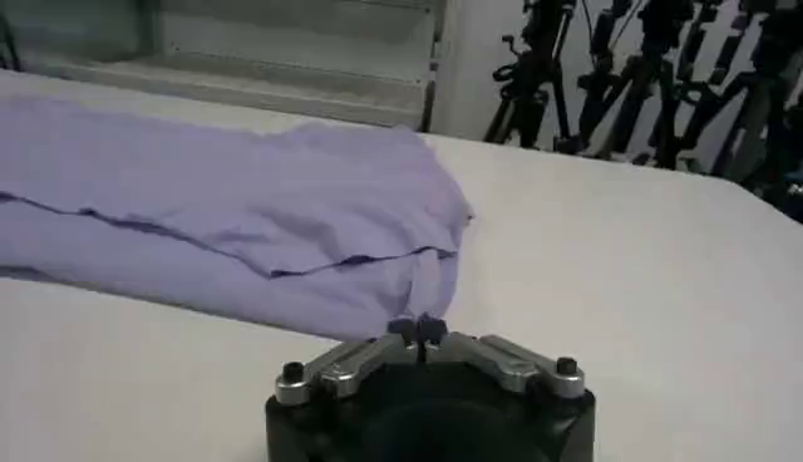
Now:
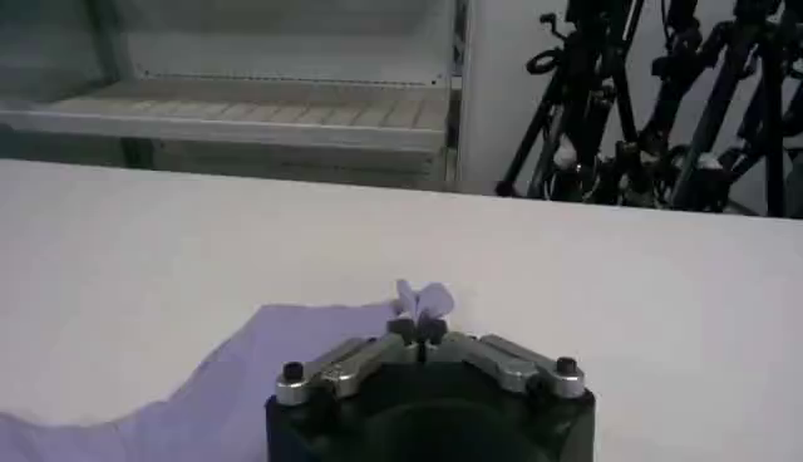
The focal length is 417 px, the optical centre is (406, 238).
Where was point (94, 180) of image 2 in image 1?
[186, 104]
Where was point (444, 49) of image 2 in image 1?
[426, 57]
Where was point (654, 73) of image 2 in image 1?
[580, 85]
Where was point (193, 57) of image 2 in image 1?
[219, 40]
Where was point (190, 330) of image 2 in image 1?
[275, 163]
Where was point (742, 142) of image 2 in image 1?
[653, 150]
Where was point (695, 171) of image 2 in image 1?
hidden
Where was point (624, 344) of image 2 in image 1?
[492, 187]
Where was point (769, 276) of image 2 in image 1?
[582, 178]
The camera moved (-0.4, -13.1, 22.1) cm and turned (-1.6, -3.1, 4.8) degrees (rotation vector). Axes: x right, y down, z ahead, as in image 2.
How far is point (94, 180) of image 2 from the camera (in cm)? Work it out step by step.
In image 1: (186, 104)
Lens distortion: small
Corrected for the turn = (186, 104) rotated by (1.6, 3.1, -4.8) degrees = (202, 113)
Disparity in x = 202 − 94 = 108 px
Pixels from centre = 202 − 406 = -204 px
Depth = (focal length × move right − pixels from centre × move ahead) / disparity = (417 × (-0.4) − (-204) × 22.1) / 108 = (-166.8 − (-4508.4)) / 108 = 4341.6 / 108 = 40.2 cm
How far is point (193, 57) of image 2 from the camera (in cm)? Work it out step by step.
In image 1: (219, 40)
Lens distortion: small
Corrected for the turn = (219, 40) rotated by (1.6, 3.1, -4.8) degrees = (227, 46)
Disparity in x = 227 − 193 = 34 px
Pixels from centre = 227 − 406 = -179 px
Depth = (focal length × move right − pixels from centre × move ahead) / disparity = (417 × (-0.4) − (-179) × 22.1) / 34 = (-166.8 − (-3955.9)) / 34 = 3789.1 / 34 = 111.4 cm
